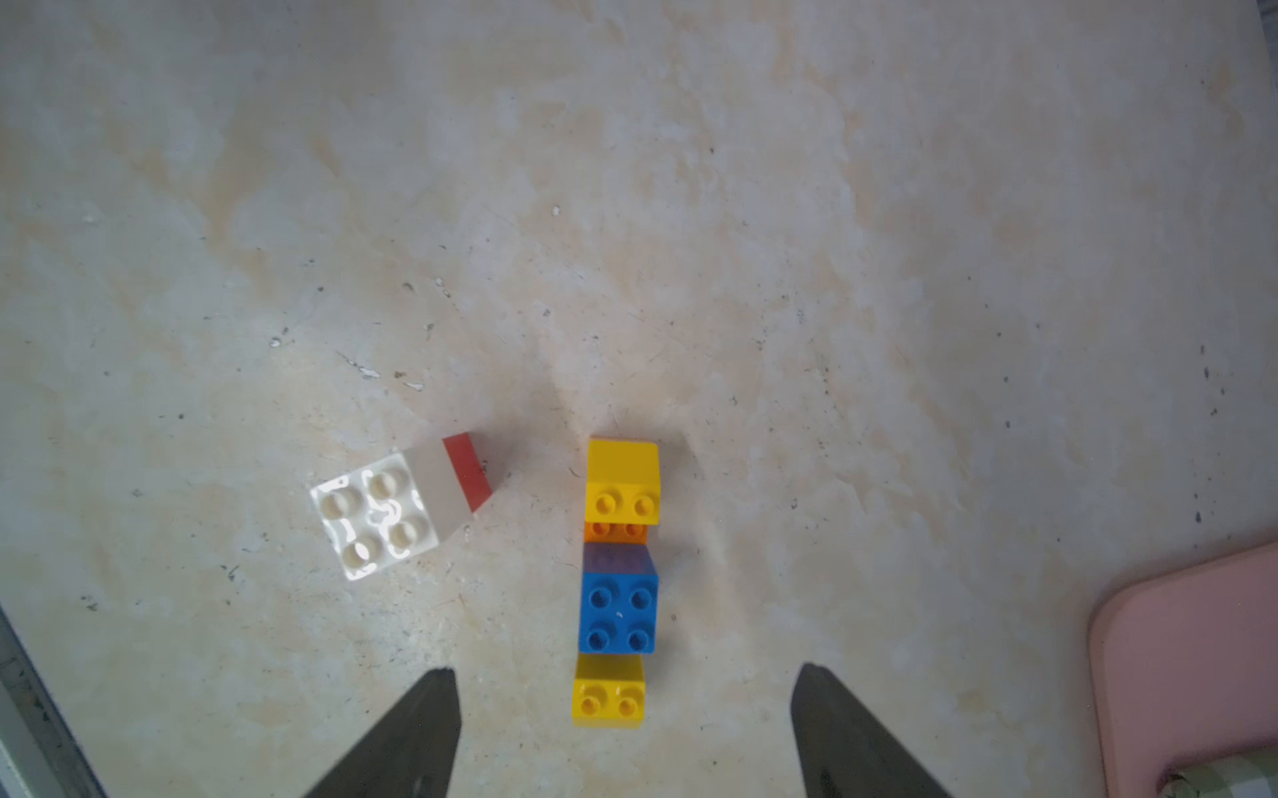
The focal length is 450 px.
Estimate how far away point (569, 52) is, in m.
0.210
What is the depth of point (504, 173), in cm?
21.1
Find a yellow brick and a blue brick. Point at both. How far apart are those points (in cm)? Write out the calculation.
Yellow brick: at (623, 472), depth ~ 19.1 cm
Blue brick: at (619, 572), depth ~ 18.3 cm
Difference across the image ~ 3.7 cm
Depth difference = 19.1 - 18.3 = 0.8 cm
Total distance = sqrt(difference across the image**2 + depth difference**2) = sqrt(3.7**2 + 0.8**2) = 3.8 cm
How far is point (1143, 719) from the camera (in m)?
0.251
